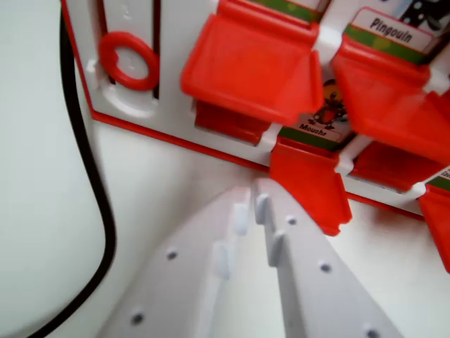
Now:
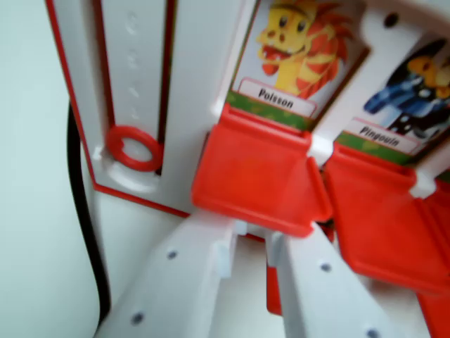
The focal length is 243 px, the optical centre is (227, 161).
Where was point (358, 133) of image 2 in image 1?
[369, 27]
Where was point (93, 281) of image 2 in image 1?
[99, 212]
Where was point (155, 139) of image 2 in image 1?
[149, 46]
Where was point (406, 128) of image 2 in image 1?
[419, 18]
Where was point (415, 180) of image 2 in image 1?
[429, 77]
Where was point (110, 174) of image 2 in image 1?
[106, 96]
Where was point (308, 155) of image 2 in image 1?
[314, 48]
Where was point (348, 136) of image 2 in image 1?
[358, 32]
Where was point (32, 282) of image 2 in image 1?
[38, 215]
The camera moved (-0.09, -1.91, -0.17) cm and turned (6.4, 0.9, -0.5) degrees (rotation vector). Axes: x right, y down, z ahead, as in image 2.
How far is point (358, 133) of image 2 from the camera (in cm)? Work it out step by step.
Match in image 1: (369, 27)
Lens distortion: small
With the camera's turn undone = (369, 27) rotated by (-6.4, -0.9, 0.5) degrees = (358, 63)
Parallax in y = 63 - 133 = -70 px
Pixels from centre = 63 - 161 = -98 px
Depth = (focal length · move down - pixels from centre · move ahead) / parallax = (243 · (-1.91) - (-98) · (-0.17)) / (-70) = (-464.13 - 16.66) / (-70) = -480.79 / (-70) = 6.9 cm
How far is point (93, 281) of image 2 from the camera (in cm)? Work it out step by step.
Match in image 1: (99, 212)
Lens distortion: small
With the camera's turn undone = (99, 212) rotated by (-6.4, -0.9, 0.5) degrees = (90, 241)
Parallax in y = 241 - 281 = -40 px
Pixels from centre = 241 - 161 = 80 px
Depth = (focal length · move down - pixels from centre · move ahead) / parallax = (243 · (-1.91) - 80 · (-0.17)) / (-40) = (-464.13 - (-13.6)) / (-40) = -450.53 / (-40) = 11.3 cm
